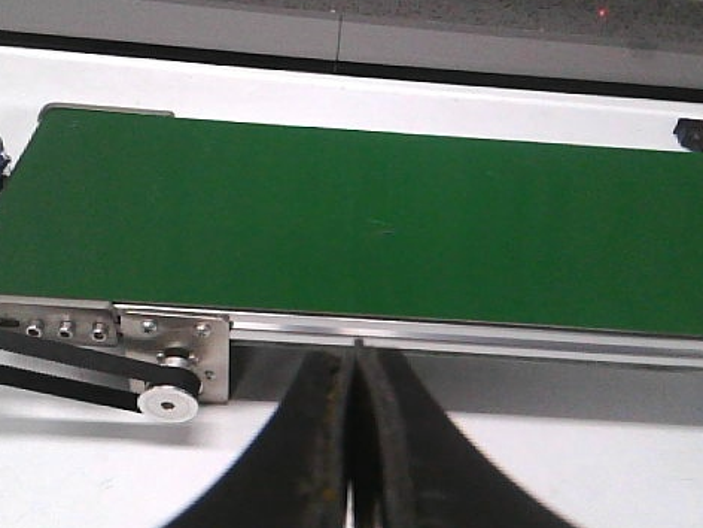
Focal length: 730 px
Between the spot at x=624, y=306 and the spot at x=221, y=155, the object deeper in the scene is the spot at x=221, y=155.
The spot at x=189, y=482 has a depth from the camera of 0.354 m.
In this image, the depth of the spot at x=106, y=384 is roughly 0.348 m.
